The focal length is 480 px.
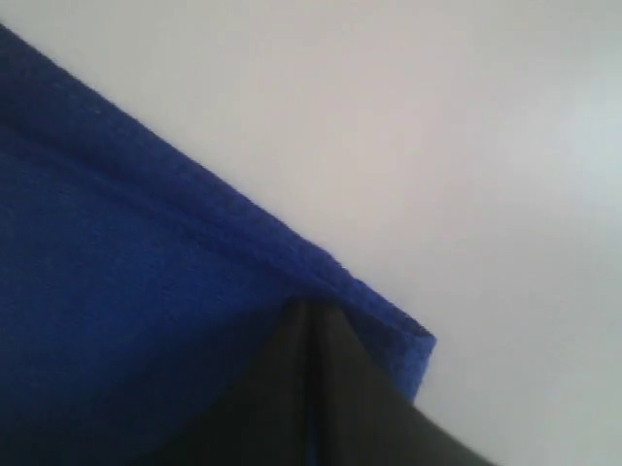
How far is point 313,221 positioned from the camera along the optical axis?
118 mm

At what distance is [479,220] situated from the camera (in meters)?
0.124

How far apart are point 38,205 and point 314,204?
0.062 meters

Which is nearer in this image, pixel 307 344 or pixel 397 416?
pixel 397 416

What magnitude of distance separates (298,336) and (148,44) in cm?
7.5

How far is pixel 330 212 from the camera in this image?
0.118m

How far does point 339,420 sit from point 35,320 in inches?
3.02

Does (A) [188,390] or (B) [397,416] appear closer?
(B) [397,416]

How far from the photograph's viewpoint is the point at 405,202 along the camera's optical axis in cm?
12.1

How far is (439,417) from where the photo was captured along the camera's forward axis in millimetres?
123

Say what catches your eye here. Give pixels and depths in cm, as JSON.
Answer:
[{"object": "towel", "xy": [118, 292], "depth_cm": 11.1}]

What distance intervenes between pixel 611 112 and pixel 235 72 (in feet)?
0.329

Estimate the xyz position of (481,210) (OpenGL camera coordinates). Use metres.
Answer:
(0.044, 0.001, -0.124)

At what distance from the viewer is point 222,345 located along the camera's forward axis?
0.384 feet

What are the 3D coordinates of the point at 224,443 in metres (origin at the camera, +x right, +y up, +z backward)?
(-0.011, -0.030, -0.062)

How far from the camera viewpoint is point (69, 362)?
0.362 feet

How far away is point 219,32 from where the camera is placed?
11.5 cm

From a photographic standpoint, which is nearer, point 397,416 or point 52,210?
point 397,416
